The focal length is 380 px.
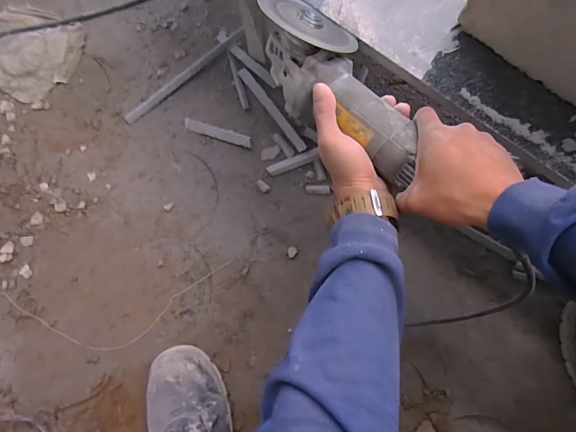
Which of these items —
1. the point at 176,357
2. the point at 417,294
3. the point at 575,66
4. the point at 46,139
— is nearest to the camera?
the point at 575,66

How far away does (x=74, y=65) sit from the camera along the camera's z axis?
0.71 m

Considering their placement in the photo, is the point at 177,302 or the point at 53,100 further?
the point at 53,100

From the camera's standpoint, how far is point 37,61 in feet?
2.36

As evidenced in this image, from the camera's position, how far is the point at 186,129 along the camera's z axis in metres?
0.67

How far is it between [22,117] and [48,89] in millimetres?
66

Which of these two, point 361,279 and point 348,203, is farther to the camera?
point 348,203

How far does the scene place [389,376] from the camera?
0.901 feet

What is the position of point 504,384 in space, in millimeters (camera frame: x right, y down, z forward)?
(333, 258, 561)

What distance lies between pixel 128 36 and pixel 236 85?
227 millimetres

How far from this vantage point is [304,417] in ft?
0.82

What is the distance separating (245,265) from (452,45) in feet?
1.38

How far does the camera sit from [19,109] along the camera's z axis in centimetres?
70.1

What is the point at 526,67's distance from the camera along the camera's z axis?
0.37 meters

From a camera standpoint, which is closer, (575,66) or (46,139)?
(575,66)

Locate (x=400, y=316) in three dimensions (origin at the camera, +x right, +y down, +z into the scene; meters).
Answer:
(0.097, 0.086, 0.317)

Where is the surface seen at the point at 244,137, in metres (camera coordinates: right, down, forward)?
(-0.073, -0.133, 0.645)

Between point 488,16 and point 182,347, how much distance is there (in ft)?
1.82

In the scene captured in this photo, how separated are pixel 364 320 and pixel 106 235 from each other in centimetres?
49.6

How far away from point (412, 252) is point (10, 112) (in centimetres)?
74.3

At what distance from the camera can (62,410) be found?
59.0 cm

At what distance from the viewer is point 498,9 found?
34.2 cm

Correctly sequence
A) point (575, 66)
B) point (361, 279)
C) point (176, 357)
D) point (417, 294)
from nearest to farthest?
1. point (361, 279)
2. point (575, 66)
3. point (176, 357)
4. point (417, 294)
